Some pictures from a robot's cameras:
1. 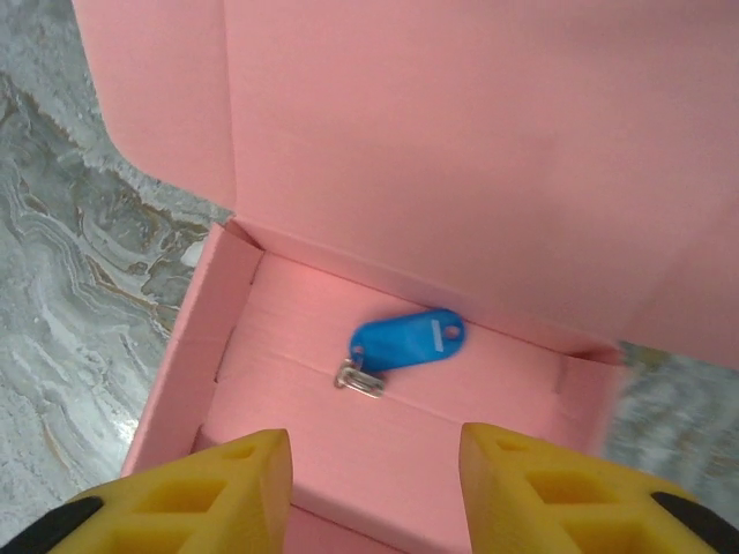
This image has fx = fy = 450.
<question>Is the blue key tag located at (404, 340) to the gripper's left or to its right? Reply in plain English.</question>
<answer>My answer: right.</answer>
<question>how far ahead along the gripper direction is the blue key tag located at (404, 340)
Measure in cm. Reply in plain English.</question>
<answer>Close to 8.8 cm.</answer>
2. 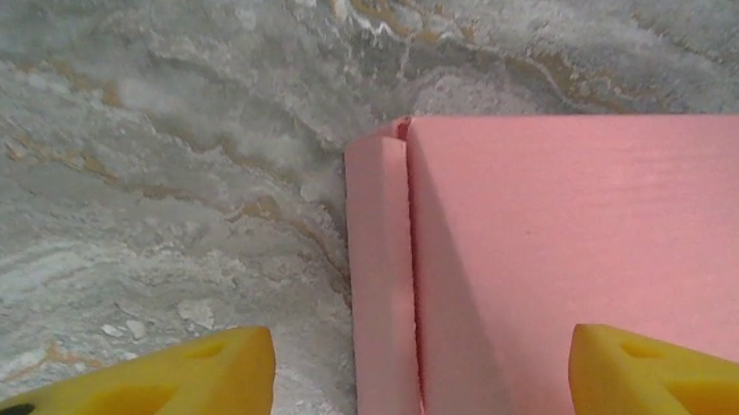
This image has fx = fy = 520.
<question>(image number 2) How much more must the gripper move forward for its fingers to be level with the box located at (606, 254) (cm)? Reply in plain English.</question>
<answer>3.7 cm ahead.</answer>
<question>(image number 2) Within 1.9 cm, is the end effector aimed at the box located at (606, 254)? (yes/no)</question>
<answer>no</answer>
